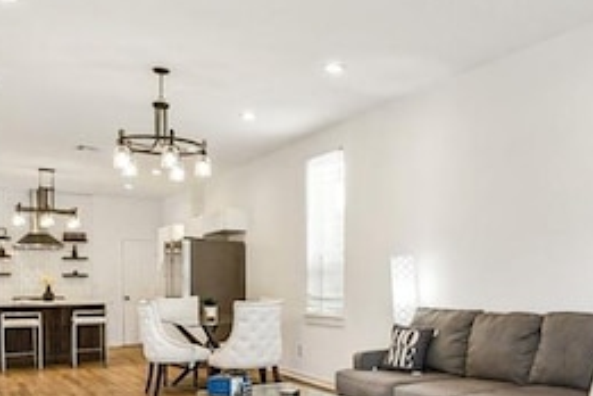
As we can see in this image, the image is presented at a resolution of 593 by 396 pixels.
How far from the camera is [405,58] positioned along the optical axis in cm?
522

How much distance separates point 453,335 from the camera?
483 cm

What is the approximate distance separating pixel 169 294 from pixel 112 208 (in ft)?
9.23

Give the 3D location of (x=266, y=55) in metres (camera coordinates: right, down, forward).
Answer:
(-0.17, -1.03, 5.38)

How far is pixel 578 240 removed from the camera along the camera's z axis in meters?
4.22

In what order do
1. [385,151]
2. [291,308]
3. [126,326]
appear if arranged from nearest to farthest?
[385,151] < [291,308] < [126,326]

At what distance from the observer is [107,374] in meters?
9.30

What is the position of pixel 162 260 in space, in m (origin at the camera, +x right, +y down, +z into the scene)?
(-2.11, 1.10, 11.95)

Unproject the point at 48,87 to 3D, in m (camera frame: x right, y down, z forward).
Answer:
(-1.99, -0.87, 6.52)

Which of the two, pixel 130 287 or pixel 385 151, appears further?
pixel 130 287

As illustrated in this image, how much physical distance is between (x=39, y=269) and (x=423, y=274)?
883 cm

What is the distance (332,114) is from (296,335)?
277cm

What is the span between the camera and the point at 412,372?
478cm

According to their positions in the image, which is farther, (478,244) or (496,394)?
(478,244)

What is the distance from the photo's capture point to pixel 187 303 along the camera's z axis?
8.75 m

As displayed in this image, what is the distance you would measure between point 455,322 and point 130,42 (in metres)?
3.02

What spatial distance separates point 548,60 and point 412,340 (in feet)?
7.38

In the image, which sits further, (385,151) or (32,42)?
(385,151)

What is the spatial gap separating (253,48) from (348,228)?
240cm

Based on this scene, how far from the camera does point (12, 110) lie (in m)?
7.43

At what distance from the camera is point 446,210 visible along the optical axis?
18.3 ft

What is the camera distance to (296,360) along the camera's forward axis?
8.16m

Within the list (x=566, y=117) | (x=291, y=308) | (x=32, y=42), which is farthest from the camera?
(x=291, y=308)
